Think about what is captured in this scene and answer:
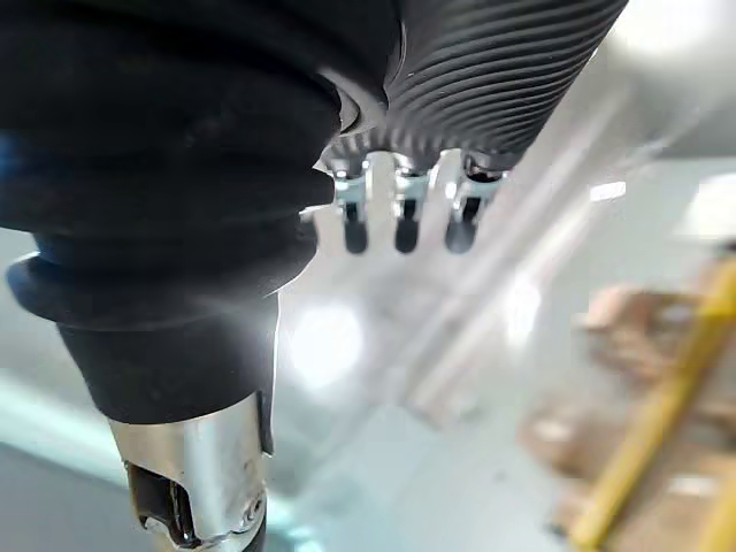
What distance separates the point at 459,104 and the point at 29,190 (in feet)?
0.39

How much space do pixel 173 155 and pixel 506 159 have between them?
6.28 inches

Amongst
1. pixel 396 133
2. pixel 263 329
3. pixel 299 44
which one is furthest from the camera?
pixel 396 133

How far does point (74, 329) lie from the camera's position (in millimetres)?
75

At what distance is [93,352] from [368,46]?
3.44 inches

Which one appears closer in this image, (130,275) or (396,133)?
(130,275)

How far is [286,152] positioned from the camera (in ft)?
0.24

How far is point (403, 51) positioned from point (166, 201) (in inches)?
2.80

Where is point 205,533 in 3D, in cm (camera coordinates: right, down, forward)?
(-4.5, 7.0, 10.0)

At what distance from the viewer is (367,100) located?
0.268ft

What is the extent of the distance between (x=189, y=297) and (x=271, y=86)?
0.04 meters

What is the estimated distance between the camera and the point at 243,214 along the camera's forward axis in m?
0.07

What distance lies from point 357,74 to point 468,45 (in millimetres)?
40

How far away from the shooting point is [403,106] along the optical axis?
0.387 feet

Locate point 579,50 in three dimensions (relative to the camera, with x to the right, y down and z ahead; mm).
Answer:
(63, -69, 99)

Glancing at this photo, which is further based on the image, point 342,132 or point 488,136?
point 488,136

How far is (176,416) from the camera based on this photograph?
0.08 m

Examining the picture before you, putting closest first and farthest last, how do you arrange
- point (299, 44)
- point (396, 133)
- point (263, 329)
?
point (299, 44) < point (263, 329) < point (396, 133)

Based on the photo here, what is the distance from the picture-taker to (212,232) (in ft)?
0.22

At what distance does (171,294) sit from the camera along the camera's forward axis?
6.4cm

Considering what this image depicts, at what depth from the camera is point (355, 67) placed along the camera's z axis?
0.236 feet

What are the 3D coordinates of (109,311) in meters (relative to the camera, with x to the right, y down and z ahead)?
(-0.045, 0.004, 0.062)
